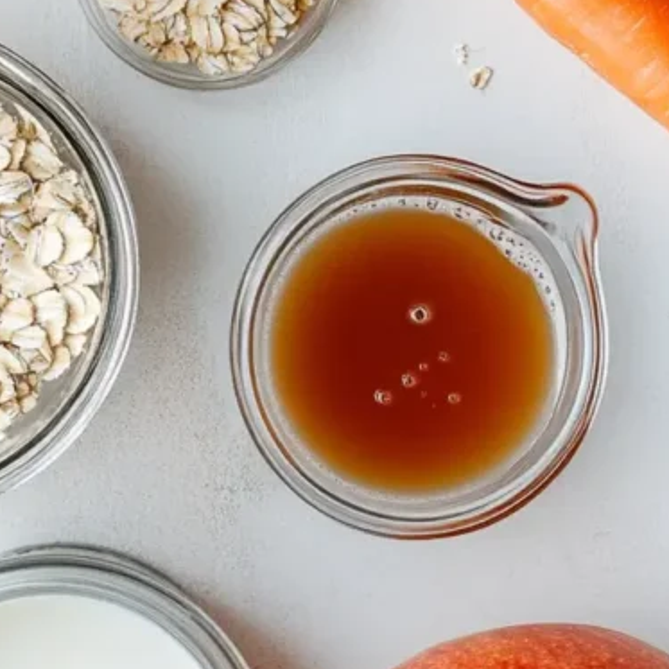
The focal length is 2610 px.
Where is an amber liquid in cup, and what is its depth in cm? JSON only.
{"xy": [411, 347], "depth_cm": 47.3}
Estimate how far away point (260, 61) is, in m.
0.469
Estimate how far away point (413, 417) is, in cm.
47.2
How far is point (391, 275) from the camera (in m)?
0.474
